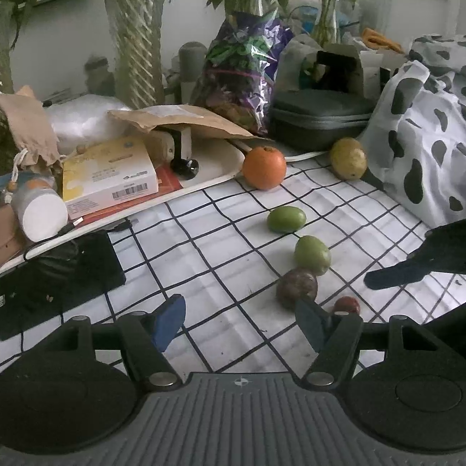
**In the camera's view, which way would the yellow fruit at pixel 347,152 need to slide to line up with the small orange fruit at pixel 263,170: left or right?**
left

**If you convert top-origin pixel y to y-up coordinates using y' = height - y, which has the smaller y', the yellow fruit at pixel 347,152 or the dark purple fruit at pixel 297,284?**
the dark purple fruit

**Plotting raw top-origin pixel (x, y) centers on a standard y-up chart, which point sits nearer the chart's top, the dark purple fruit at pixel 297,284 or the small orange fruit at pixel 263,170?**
the dark purple fruit

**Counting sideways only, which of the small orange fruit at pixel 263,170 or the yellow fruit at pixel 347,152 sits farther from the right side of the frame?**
the small orange fruit

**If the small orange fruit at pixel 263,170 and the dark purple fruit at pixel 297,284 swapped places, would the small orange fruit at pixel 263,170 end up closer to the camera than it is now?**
yes

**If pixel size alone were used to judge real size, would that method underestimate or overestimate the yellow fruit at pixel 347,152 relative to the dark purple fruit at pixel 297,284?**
underestimate

